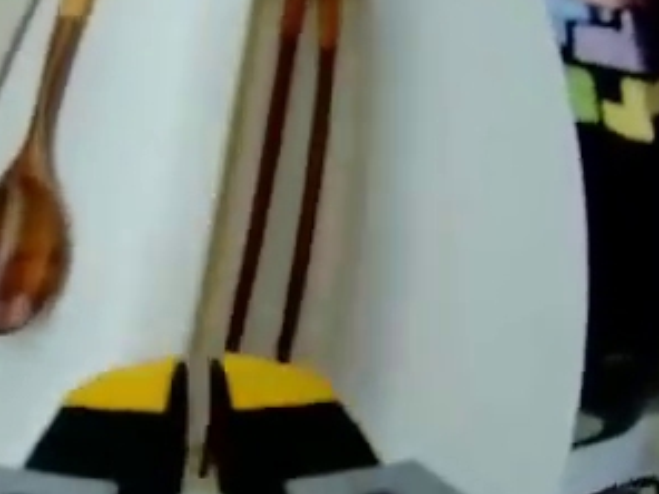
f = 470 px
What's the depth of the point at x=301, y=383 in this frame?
about 9.8 cm
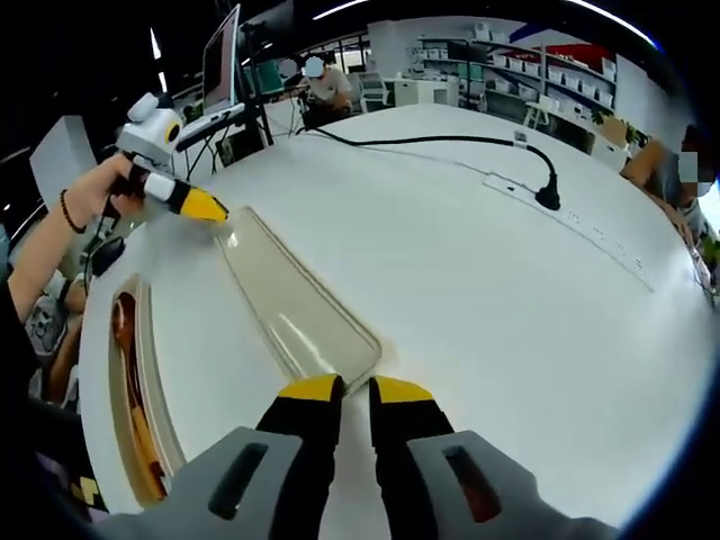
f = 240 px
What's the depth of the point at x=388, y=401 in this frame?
about 8.4 cm
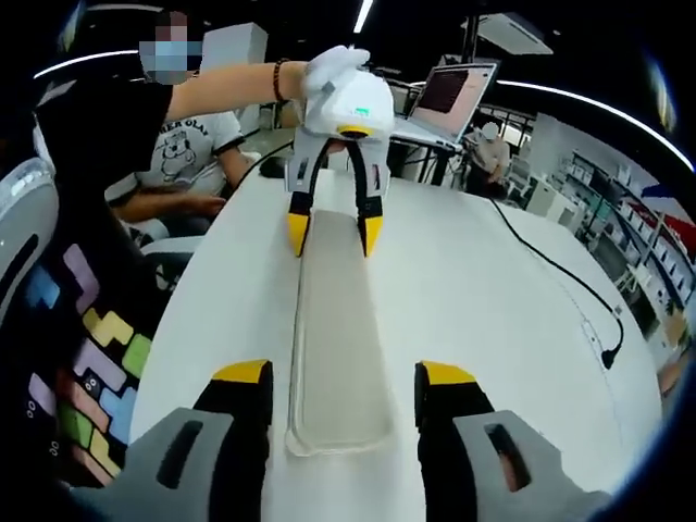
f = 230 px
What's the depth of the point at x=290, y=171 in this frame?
about 20.8 cm
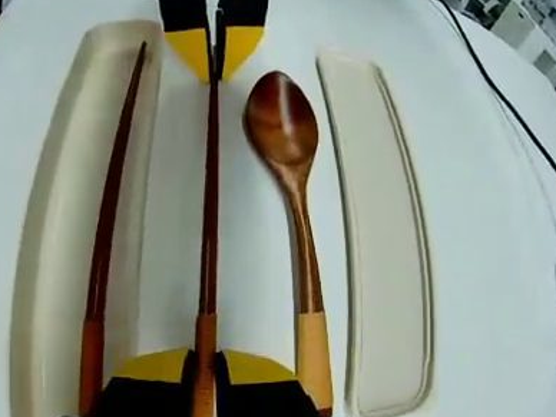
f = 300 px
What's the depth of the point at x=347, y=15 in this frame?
about 25.1 cm
